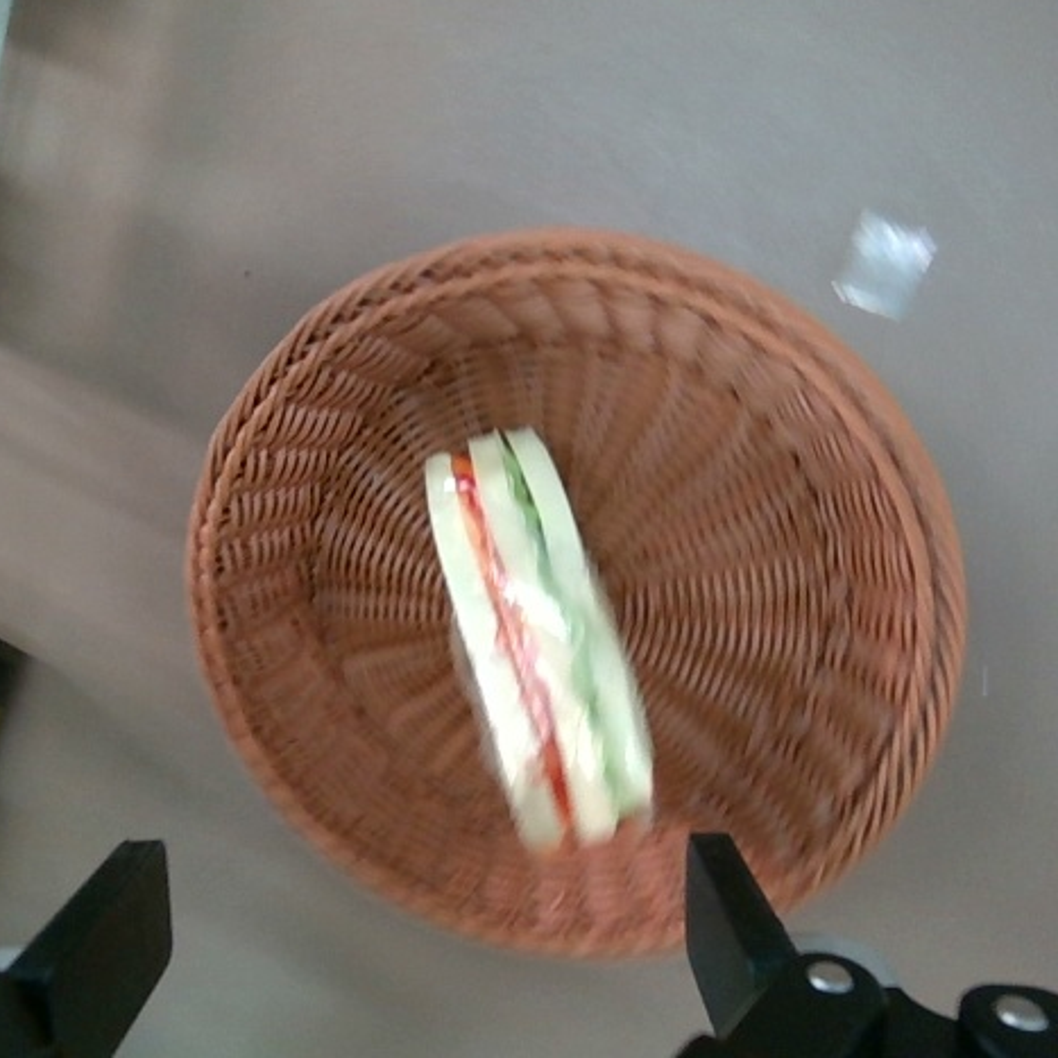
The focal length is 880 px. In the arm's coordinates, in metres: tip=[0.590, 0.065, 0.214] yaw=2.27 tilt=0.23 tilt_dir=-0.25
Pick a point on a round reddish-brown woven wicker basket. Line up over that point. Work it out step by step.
Round reddish-brown woven wicker basket: pixel (322, 422)
Where the gripper would land: (524, 563)
Gap right in the picture ≈ -0.088 m
Gap up in the picture ≈ 0.035 m
Picture right, in the arm's axes = (cos(yaw), sin(yaw)) = (cos(2.27), sin(2.27)) = (-0.644, 0.765)
Picture up, in the arm's axes = (-sin(yaw), cos(yaw)) = (-0.765, -0.644)
Move = gap right * picture right + gap up * picture up = -0.088 * (-0.644, 0.765) + 0.035 * (-0.765, -0.644) = (0.030, -0.090) m
Goal = tip + move = (0.590, 0.065) + (0.030, -0.090) = (0.620, -0.025) m
Length of the move = sqrt(0.030^2 + (-0.090)^2) = 0.095 m
Lined up to begin with (within 0.02 m)? 0.095 >= 0.02, so no
